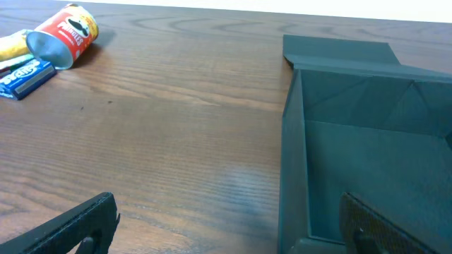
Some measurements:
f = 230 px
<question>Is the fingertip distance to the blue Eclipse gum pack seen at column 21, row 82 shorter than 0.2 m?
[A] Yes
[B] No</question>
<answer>[B] No</answer>
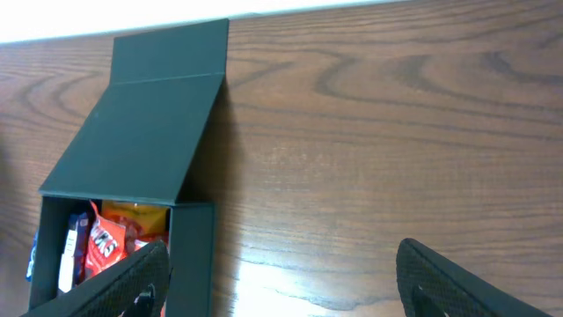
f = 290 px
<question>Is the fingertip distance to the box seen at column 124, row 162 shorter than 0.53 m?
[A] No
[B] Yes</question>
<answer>[B] Yes</answer>
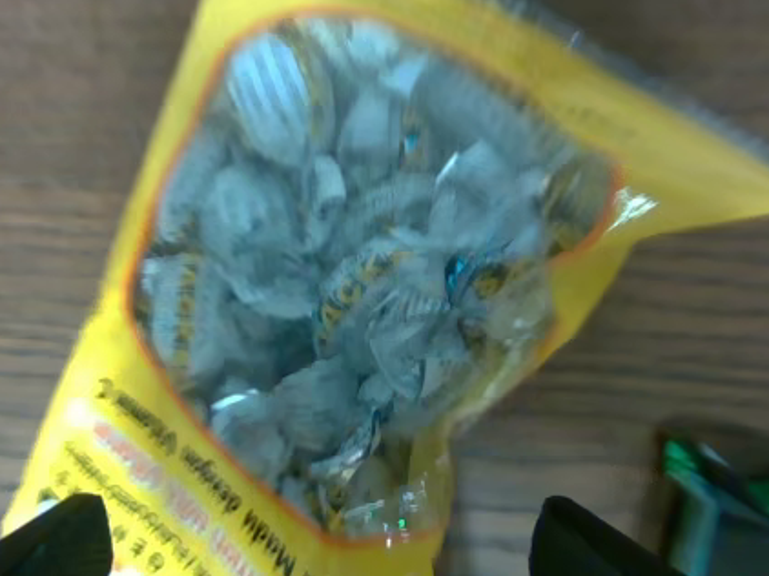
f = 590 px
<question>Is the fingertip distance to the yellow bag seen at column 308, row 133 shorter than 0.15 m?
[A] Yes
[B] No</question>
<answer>[A] Yes</answer>
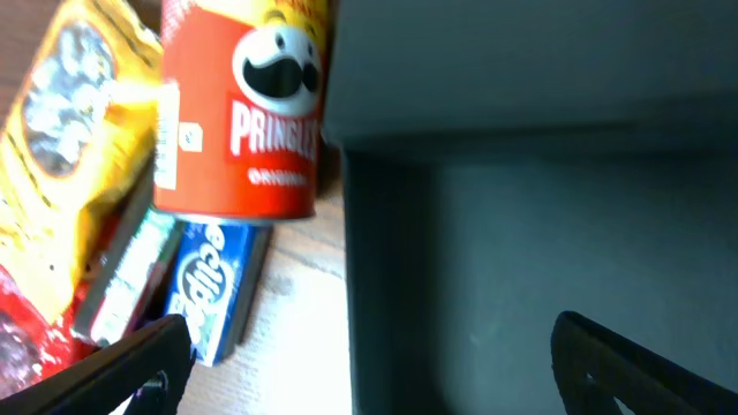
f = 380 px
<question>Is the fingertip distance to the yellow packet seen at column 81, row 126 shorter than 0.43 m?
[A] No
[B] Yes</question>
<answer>[B] Yes</answer>
